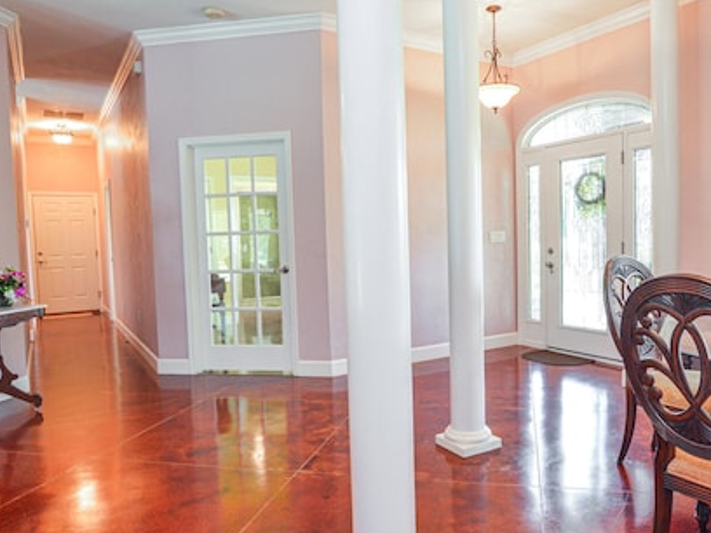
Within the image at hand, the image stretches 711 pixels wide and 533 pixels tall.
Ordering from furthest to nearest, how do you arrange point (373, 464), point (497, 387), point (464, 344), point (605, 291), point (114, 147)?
point (114, 147) → point (497, 387) → point (464, 344) → point (605, 291) → point (373, 464)

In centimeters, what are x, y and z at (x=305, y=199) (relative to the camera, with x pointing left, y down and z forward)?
(41, -57, 490)

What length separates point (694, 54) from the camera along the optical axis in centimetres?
405

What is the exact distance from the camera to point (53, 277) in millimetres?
9653

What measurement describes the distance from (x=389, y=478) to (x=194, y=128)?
418cm

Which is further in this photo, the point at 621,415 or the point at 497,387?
the point at 497,387

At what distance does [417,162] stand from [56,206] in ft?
22.8

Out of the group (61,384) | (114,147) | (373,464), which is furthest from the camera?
(114,147)

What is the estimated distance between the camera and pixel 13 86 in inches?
211

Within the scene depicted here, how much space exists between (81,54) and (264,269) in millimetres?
2864

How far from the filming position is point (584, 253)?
5.15m

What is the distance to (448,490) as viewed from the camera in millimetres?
2649

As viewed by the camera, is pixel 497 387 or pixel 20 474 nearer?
pixel 20 474

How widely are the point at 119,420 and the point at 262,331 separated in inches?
58.3

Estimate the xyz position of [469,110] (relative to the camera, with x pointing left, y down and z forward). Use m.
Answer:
(-0.61, -0.82, 2.93)

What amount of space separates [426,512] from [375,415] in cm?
106

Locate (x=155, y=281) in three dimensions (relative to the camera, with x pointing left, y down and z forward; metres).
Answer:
(1.78, 0.14, 5.30)

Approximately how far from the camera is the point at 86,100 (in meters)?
7.50

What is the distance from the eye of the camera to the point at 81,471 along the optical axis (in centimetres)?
313

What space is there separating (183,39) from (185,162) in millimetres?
1064

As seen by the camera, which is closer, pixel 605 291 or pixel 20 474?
pixel 605 291

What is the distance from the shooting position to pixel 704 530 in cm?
213

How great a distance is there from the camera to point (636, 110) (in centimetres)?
461
